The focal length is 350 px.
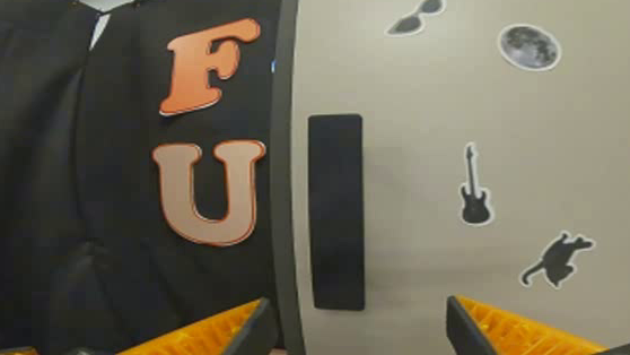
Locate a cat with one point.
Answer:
(557, 258)

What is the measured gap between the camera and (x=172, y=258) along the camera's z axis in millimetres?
935

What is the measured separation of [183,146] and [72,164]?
37.9 centimetres

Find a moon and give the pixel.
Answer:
(531,45)

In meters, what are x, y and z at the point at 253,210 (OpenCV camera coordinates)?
(-0.169, 0.101, 0.920)

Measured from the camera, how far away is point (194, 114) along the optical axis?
2.909 ft

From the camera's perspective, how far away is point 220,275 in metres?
0.936

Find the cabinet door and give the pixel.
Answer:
(514, 201)

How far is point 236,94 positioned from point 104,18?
560 mm

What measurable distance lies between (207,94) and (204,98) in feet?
0.050

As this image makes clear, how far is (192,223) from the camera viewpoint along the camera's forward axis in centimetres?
93.1

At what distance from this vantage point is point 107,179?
33.33 inches

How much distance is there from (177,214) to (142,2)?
0.741 meters

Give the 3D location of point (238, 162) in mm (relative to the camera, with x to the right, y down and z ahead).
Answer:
(-204, -46, 896)

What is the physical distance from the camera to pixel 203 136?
2.962 feet

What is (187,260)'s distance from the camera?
94.7cm

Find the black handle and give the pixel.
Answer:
[335, 211]

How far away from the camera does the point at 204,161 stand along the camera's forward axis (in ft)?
2.995
